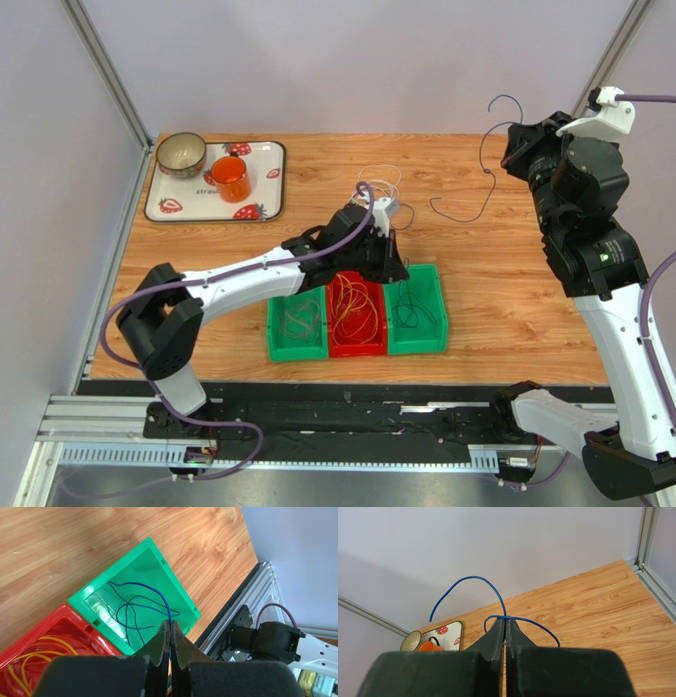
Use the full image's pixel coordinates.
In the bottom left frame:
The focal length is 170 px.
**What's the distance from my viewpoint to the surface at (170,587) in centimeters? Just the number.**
24.9

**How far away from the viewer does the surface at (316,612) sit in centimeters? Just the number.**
58.7

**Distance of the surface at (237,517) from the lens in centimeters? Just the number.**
45.8

